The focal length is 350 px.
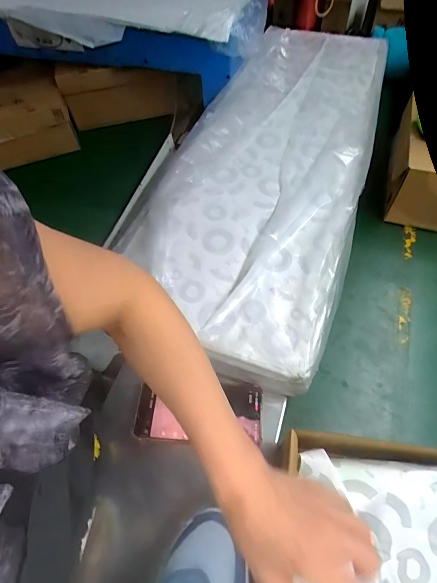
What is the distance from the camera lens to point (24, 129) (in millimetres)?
766

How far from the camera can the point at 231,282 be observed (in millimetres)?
487

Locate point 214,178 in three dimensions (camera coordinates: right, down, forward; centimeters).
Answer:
(-0.7, -19.0, 58.3)

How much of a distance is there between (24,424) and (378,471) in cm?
33.5

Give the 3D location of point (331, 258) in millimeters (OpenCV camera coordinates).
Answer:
(160, -47, 489)

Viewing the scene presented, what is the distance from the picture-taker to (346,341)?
0.526 meters

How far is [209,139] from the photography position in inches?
24.80

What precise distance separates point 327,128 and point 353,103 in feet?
0.338

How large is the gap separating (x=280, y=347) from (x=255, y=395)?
0.077 m

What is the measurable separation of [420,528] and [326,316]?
23.9 centimetres

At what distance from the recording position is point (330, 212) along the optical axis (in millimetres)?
542

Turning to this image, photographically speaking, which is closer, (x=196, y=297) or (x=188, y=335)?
(x=188, y=335)

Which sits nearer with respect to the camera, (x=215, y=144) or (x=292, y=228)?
(x=292, y=228)

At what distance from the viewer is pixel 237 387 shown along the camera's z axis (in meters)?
0.467

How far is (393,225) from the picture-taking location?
2.158 feet

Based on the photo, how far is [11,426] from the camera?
0.201 meters

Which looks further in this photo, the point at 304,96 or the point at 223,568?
the point at 304,96

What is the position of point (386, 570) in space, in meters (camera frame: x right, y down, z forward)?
(0.159, 0.264, 0.329)

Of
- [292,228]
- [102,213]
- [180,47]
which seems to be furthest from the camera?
[102,213]

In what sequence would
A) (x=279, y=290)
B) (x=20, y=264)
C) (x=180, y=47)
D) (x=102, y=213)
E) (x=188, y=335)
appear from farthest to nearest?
(x=102, y=213) > (x=180, y=47) > (x=279, y=290) > (x=188, y=335) > (x=20, y=264)

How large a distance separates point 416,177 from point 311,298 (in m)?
0.308

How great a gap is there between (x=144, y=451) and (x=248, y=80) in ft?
2.439

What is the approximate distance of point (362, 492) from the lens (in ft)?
1.161
